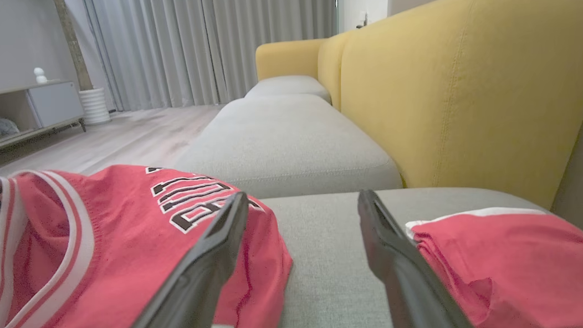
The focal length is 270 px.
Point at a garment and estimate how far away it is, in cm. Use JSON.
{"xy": [101, 231], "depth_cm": 21.2}
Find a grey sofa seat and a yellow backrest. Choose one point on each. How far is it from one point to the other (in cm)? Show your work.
Grey sofa seat: at (280, 146), depth ≈ 68.2 cm
Yellow backrest: at (468, 71), depth ≈ 47.4 cm
Offset in the image plane ≈ 36.1 cm
Depth offset = 68.2 − 47.4 = 20.8 cm
Distance = √(offset in the image plane² + depth offset²) = √(36.1² + 20.8²) = 41.7 cm
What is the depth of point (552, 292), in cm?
18.7
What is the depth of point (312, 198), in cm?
43.2
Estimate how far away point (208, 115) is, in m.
2.982
